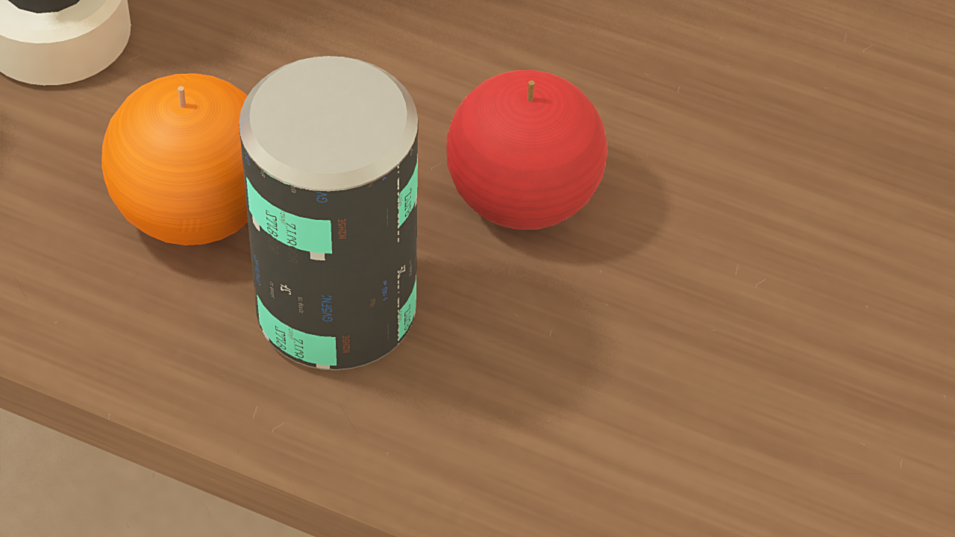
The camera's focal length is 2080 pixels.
camera distance difference the point at 474,210 vs the can at 332,209 (centimetres): 12.1
range to the point at 486,161 (centimetres): 85.1
the point at 407,436 depth (centimetres): 82.7
the point at 525,130 camera range (centimetres): 84.7
the point at 390,192 depth (centimetres): 76.7
depth to the point at 665,461 (centimetres): 82.3
